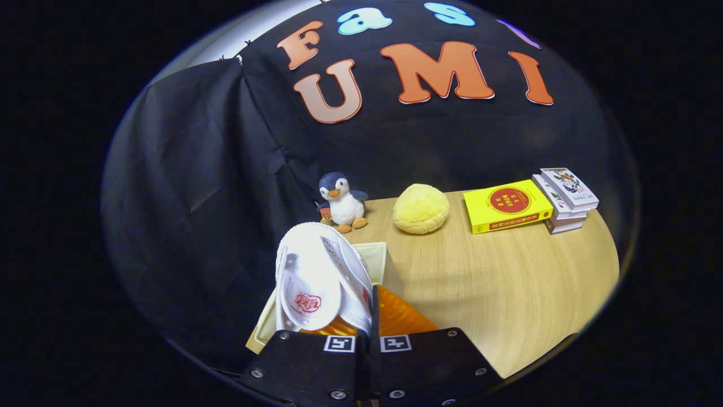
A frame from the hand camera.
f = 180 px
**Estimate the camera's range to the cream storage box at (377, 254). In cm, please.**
30.8 cm

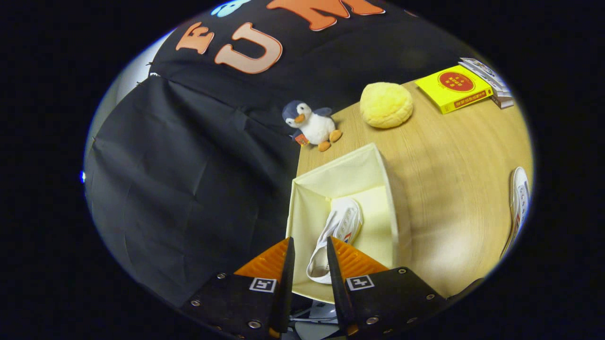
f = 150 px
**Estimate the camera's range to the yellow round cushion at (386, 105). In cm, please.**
30.9 cm

